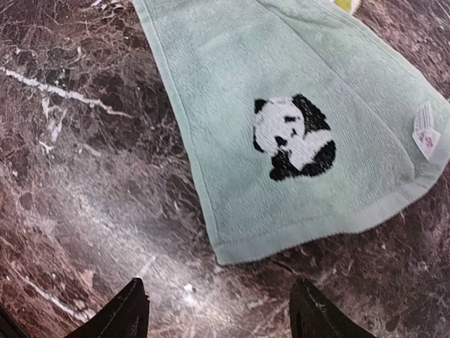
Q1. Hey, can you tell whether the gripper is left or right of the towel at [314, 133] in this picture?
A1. left

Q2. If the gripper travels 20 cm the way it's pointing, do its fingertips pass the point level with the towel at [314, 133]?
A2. yes

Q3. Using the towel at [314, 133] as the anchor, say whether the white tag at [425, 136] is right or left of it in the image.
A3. right

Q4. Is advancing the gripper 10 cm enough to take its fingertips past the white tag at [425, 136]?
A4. yes

